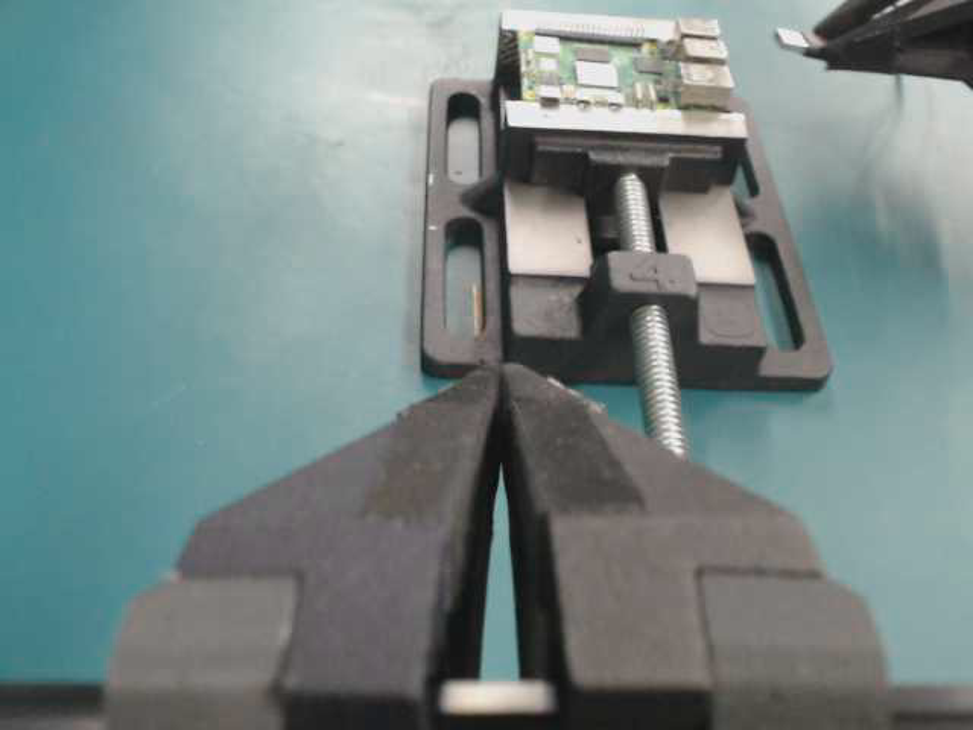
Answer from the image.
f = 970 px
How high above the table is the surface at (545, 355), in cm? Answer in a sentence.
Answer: The surface at (545, 355) is 2.1 cm above the table.
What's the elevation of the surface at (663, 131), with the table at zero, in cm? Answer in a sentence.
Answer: The surface at (663, 131) is 5.9 cm above the table.
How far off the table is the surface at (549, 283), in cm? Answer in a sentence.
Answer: Measured up from the table, the surface at (549, 283) is at 3.1 cm.
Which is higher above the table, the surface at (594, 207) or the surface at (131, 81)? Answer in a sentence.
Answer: Of the surface at (594, 207) and the surface at (131, 81), the surface at (594, 207) is higher.
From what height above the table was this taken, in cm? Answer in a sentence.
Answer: The camera is 29.5 cm above the table.
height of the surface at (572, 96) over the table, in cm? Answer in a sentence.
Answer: Relative to the table, the height of the surface at (572, 96) is 5.8 cm.
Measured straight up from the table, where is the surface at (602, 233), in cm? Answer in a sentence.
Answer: The surface at (602, 233) is 1.8 cm above the table.
